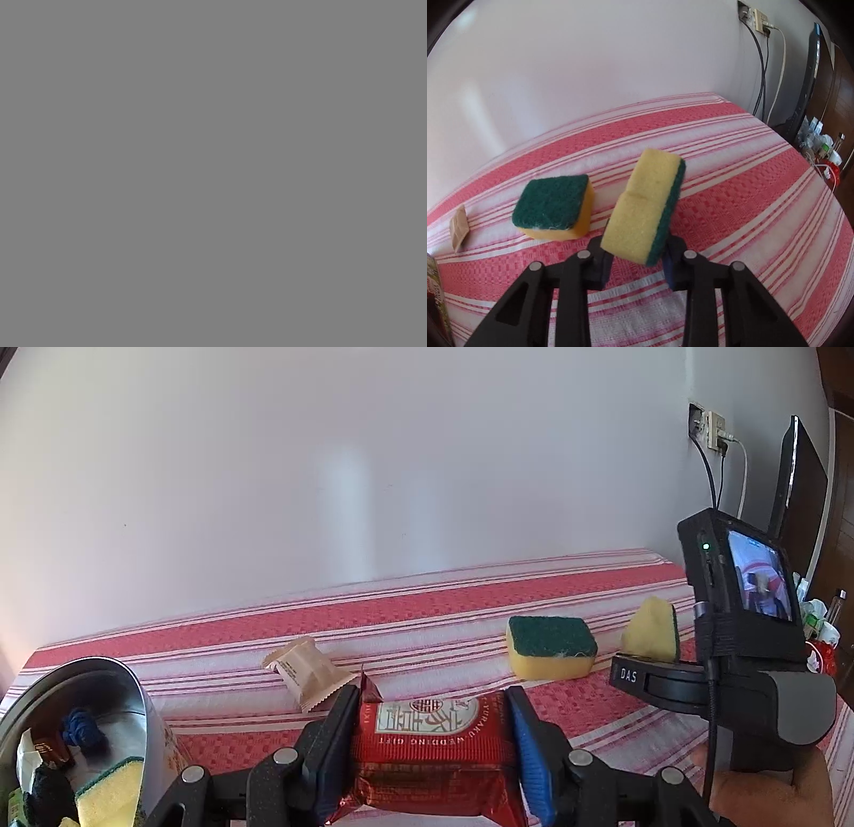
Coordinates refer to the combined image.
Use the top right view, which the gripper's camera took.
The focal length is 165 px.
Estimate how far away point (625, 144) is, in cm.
20.3
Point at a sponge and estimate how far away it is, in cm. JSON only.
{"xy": [643, 210], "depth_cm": 7.4}
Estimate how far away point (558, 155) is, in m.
0.203
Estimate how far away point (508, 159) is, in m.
0.218
